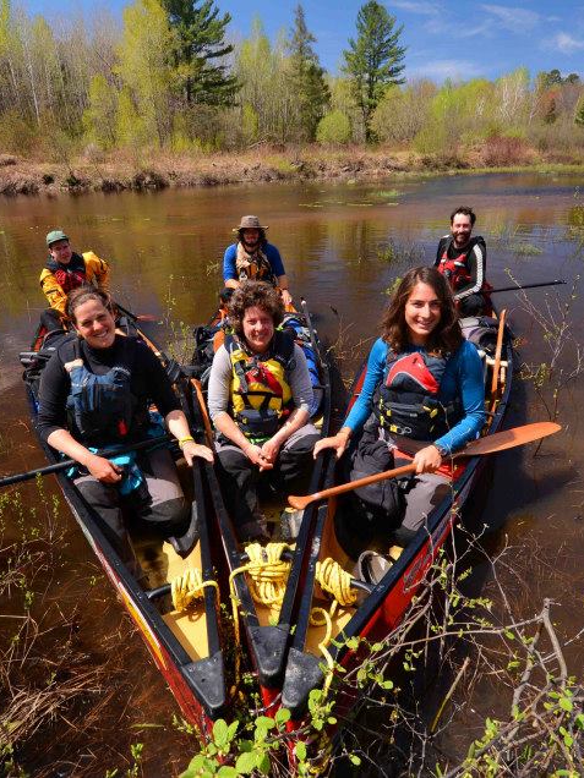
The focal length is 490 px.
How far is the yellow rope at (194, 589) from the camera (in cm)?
265.4
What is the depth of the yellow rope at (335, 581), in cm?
264.3
